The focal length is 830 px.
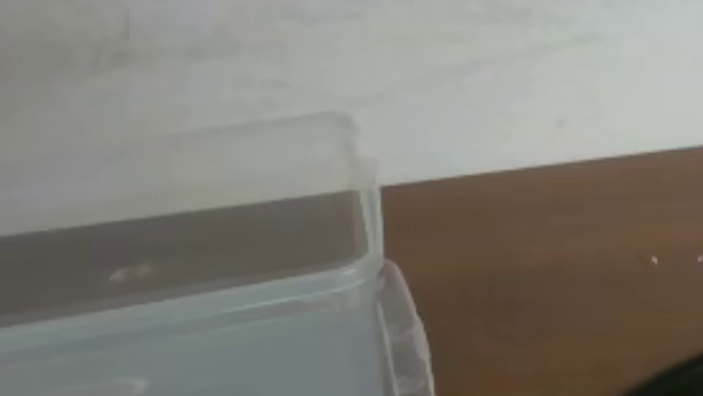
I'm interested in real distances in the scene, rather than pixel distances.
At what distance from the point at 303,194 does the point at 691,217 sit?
9.83 inches

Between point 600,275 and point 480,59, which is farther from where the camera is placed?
point 480,59

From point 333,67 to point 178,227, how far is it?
0.541 ft

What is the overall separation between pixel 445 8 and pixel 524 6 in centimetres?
5.5

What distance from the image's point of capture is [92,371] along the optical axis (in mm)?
304

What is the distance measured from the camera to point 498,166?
629 millimetres

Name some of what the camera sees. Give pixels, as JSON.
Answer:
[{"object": "clear tub", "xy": [21, 374]}]

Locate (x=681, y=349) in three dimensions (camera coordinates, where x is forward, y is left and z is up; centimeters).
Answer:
(39.2, -16.5, -7.5)

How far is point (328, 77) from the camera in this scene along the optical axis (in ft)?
1.980

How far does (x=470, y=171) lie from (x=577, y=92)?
0.098 meters

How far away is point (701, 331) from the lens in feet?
1.320

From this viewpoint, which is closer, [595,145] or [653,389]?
[653,389]

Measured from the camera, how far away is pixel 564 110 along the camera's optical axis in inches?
24.05

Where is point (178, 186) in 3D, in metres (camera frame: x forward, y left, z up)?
(0.520, 0.103, 0.006)

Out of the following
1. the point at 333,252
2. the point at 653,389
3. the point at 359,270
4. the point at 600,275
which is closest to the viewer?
the point at 359,270

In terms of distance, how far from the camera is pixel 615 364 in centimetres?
39.0

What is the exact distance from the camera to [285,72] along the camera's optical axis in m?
0.603

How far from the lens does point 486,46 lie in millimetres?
594
